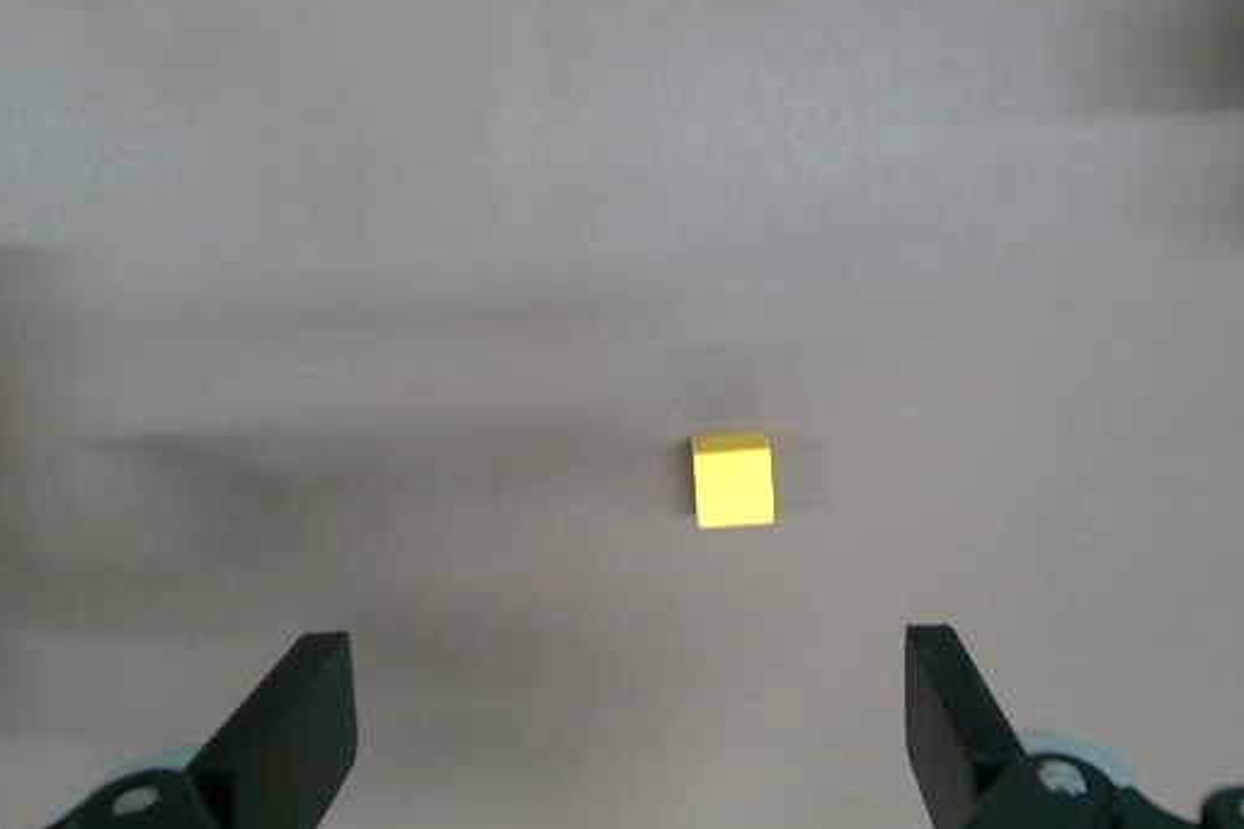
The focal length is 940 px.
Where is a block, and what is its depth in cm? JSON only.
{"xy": [733, 481], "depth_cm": 60.1}
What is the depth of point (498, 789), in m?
0.677
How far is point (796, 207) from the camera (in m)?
0.627
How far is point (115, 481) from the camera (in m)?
0.645
